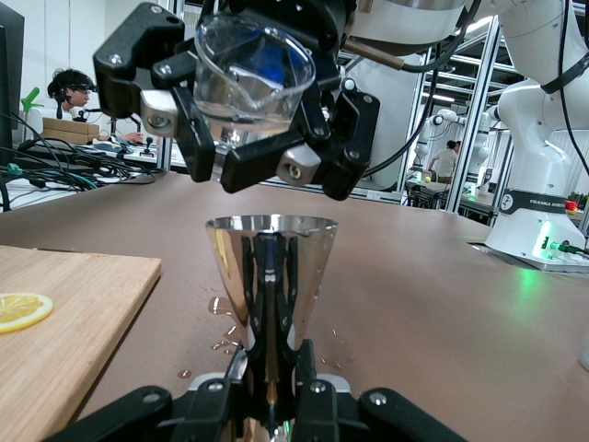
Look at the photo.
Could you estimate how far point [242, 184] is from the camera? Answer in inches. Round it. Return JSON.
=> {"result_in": 7}
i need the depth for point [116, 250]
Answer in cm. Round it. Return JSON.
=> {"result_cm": 47}
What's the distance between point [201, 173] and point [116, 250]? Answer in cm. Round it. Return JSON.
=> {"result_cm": 35}
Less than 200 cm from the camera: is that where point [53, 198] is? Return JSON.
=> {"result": true}
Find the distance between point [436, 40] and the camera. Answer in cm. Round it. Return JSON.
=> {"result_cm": 26}
